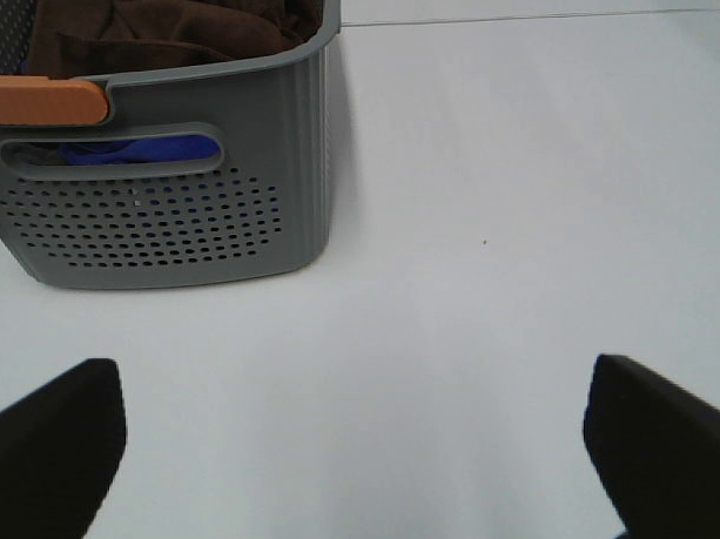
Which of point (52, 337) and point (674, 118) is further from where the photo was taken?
point (674, 118)

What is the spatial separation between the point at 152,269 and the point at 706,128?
52.9 centimetres

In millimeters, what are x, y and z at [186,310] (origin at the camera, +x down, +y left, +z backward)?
(30, 129, -431)

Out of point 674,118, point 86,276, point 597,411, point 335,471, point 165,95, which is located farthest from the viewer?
point 674,118

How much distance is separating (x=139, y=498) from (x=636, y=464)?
319 mm

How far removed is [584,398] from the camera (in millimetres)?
390

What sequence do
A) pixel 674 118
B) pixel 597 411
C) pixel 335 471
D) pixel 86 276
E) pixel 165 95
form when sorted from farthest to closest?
pixel 674 118, pixel 86 276, pixel 335 471, pixel 165 95, pixel 597 411

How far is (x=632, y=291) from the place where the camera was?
17.47 inches

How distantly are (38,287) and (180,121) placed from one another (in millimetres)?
216

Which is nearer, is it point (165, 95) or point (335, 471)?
point (165, 95)

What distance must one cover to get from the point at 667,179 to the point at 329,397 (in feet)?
1.195

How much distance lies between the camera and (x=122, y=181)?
1.133ft

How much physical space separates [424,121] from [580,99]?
0.168 meters

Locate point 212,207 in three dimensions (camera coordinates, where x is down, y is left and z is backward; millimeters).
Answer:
(-40, 96, -373)

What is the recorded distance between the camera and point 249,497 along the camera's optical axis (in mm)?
350

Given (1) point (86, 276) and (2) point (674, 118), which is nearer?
(1) point (86, 276)

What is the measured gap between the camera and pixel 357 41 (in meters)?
0.664

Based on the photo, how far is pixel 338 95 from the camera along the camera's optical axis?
598 mm

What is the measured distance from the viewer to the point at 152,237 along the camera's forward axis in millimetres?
389

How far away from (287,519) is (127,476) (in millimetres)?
101

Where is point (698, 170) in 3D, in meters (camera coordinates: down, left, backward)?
(-0.090, -0.307, -0.530)

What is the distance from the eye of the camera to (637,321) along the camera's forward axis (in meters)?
0.427

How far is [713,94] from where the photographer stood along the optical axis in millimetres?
605
